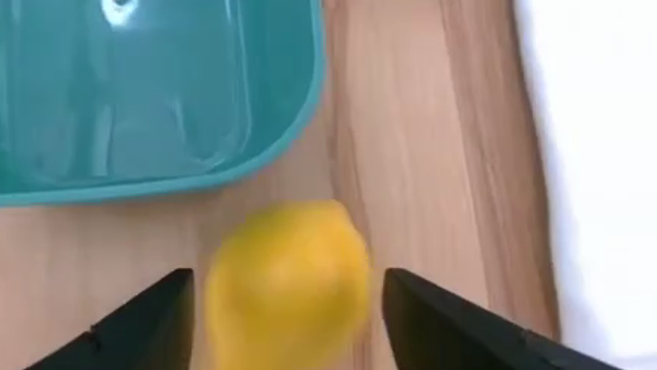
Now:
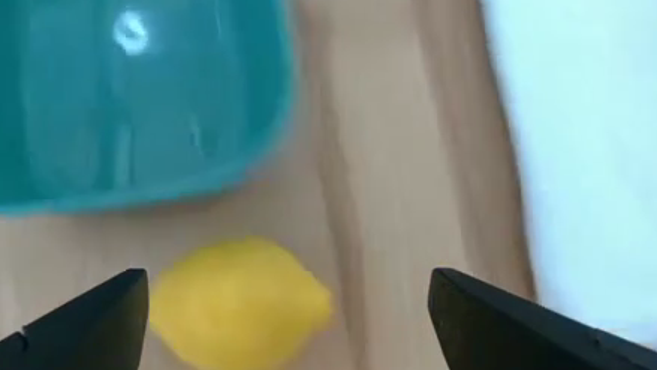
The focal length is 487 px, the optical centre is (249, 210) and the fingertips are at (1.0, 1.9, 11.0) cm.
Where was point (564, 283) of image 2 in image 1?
[590, 304]
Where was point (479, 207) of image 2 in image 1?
[500, 217]
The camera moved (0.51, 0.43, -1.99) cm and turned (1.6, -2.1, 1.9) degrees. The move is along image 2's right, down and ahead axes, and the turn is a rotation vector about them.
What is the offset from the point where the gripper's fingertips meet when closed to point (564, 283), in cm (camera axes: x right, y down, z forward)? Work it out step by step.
In image 1: (590, 304)
Lens distortion: small
Without the rotation = (590, 304) rotated by (-1.6, 2.1, -1.9) degrees = (623, 309)
Parallax in x = 623 - 564 = 59 px
Pixels from centre = 623 - 249 = 374 px
Depth = (focal length · move right - pixels from centre · move ahead) / parallax = (487 · 0.51 - 374 · (-1.99)) / 59 = (248.37 - (-744.26)) / 59 = 992.63 / 59 = 16.8 cm
Right of the camera ≈ 11.0 cm
Down from the camera ≈ 2.6 cm
Offset = (right, down, depth) - fingertips = (11.0, 2.6, 16.8) - (1.0, 1.9, 11.0) = (10.0, 0.7, 5.8) cm
Would the fingertips close on that exact spot? no
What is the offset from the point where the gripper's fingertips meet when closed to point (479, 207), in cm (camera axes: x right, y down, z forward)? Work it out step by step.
In image 1: (500, 217)
Lens distortion: small
Without the rotation = (500, 217) rotated by (-1.6, 2.1, -1.9) degrees = (524, 222)
Parallax in x = 524 - 479 = 45 px
Pixels from centre = 524 - 249 = 275 px
Depth = (focal length · move right - pixels from centre · move ahead) / parallax = (487 · 0.51 - 275 · (-1.99)) / 45 = (248.37 - (-547.25)) / 45 = 795.62 / 45 = 17.7 cm
Right of the camera = (x - centre x) · depth / focal length = (479 - 249) · 17.7 / 487 = 8.4 cm
Down from the camera = (y - centre y) · depth / focal length = (207 - 210) · 17.7 / 487 = -0.1 cm
Offset = (right, down, depth) - fingertips = (8.4, -0.1, 17.7) - (1.0, 1.9, 11.0) = (7.4, -2.0, 6.7) cm
Would the fingertips close on that exact spot? no
